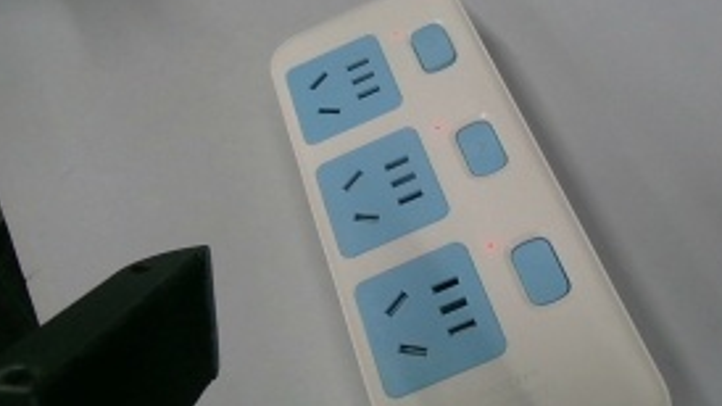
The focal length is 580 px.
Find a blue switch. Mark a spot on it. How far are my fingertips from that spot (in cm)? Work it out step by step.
Where the fingertips would meet: at (476, 254), depth ≈ 11.2 cm
Blue switch: at (536, 257), depth ≈ 15.4 cm
Forward = object depth − fingertip depth = 15.4 − 11.2 = 4.2 cm
Right of the fingertips ≈ 1.9 cm
Down from the fingertips ≈ 0.3 cm
Total distance = √(forward² + right² + down²) = √(4.2² + 1.9² + 0.3²) = 4.6 cm
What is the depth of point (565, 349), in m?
0.14
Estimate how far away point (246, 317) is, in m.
0.20
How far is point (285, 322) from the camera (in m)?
0.19
